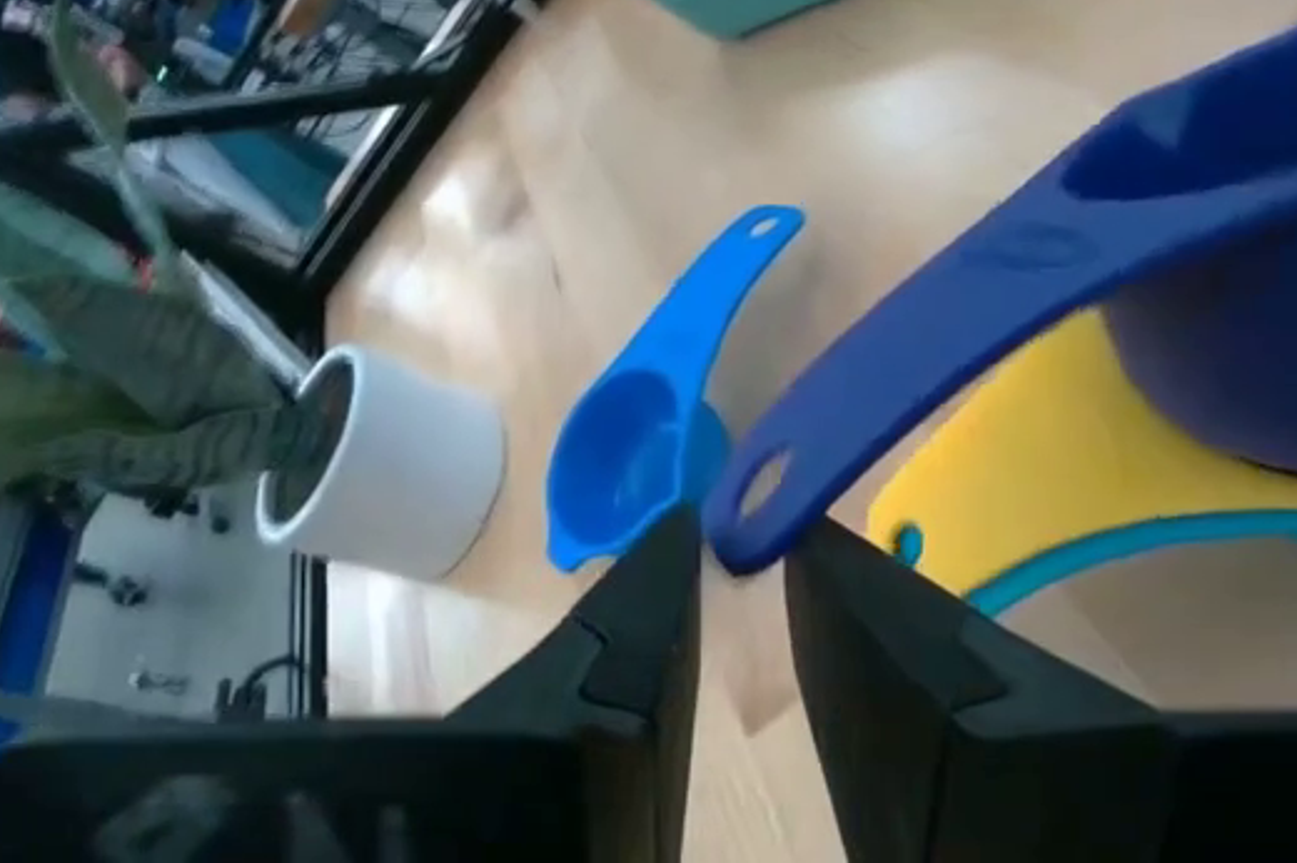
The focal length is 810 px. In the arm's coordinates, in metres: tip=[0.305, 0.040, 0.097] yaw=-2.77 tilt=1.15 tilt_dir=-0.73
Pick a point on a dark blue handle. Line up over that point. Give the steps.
Dark blue handle: pixel (884, 375)
Where the gripper would land: (757, 554)
Error right in the image ~ 0.023 m
Error up in the image ~ 0.018 m
Image right, in the arm's axes = (cos(yaw), sin(yaw)) = (cos(-2.77), sin(-2.77)) = (-0.932, -0.363)
Image up, in the arm's axes = (-sin(yaw), cos(yaw)) = (0.363, -0.932)
Move = error right * image right + error up * image up = 0.023 * (-0.932, -0.363) + 0.018 * (0.363, -0.932) = (-0.015, -0.025) m
Target = tip + move = (0.305, 0.040) + (-0.015, -0.025) = (0.290, 0.015) m
Distance to move = sqrt((-0.015)**2 + (-0.025)**2) = 0.029 m
Lined up before moving (within 0.02 m)? 0.029 >= 0.02, so no
